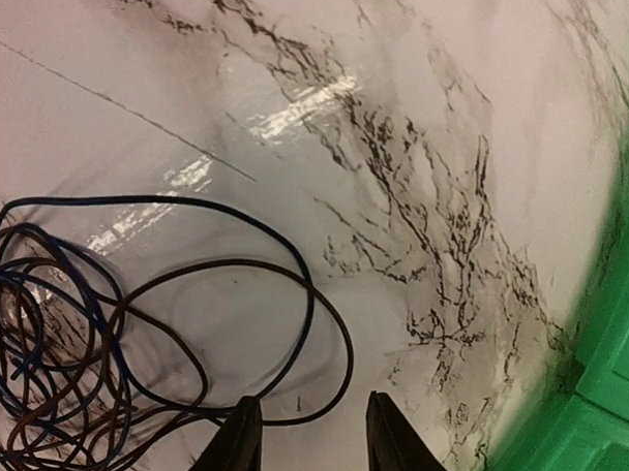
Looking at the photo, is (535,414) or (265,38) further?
(535,414)

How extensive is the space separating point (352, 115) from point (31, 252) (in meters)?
0.111

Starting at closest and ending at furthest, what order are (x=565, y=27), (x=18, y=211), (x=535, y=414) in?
(x=18, y=211) → (x=565, y=27) → (x=535, y=414)

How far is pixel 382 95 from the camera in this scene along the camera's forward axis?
10.4 centimetres

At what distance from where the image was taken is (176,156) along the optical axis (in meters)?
0.095

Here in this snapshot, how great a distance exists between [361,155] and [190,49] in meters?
0.061

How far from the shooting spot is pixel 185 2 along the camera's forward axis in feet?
0.284

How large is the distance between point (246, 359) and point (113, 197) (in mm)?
66

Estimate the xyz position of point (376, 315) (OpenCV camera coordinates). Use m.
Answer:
(0.021, 0.027, 0.117)

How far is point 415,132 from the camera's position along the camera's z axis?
0.108 metres

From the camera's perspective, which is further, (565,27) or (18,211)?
(565,27)

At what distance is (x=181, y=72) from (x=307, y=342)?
0.303ft

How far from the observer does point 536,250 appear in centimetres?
12.8

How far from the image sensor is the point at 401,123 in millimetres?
107

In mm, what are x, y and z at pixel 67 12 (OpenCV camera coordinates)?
(-78, -70, 78)

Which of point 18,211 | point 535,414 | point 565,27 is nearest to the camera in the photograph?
point 18,211

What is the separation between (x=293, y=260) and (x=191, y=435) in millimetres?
76

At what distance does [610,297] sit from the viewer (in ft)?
0.414

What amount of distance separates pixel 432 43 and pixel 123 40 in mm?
99

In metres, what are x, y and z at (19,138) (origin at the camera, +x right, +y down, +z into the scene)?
(-0.093, -0.030, 0.083)

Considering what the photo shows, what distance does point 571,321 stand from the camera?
0.142m

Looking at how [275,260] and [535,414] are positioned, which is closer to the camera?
[275,260]

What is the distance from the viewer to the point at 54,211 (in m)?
0.090
